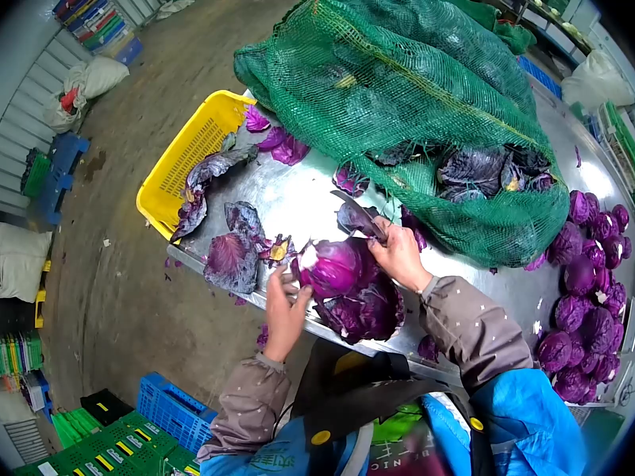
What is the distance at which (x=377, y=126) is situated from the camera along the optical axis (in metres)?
0.409

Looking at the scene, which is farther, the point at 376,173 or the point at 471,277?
the point at 471,277

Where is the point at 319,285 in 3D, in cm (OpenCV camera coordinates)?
(0.3, 7.5, 37.8)

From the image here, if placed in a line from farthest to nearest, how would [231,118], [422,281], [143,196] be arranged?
[231,118] > [143,196] > [422,281]

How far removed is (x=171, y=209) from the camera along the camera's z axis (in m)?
0.884

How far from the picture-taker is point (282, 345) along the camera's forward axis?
1.084ft

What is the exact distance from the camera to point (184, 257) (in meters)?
0.461

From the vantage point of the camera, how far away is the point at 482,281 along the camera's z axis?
1.471 ft

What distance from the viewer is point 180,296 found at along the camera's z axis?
1266 millimetres

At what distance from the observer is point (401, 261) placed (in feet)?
1.071

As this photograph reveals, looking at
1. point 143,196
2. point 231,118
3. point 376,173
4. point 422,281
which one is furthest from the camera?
point 231,118

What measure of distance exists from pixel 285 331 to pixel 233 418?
0.158 metres

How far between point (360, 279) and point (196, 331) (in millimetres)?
1242

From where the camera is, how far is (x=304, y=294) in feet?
1.192

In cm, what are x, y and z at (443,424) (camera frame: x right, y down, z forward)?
(13.7, 19.3, 17.4)

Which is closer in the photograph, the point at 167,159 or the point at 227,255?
the point at 227,255

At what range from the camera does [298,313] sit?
1.169ft

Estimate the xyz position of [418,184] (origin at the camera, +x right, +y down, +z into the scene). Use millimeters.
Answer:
(221, -116, 490)

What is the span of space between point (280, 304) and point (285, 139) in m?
0.353

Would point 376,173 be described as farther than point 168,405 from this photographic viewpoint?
No

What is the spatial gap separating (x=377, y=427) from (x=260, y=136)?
1.950ft

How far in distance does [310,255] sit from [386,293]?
0.531 ft

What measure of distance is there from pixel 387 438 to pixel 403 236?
26.1 cm
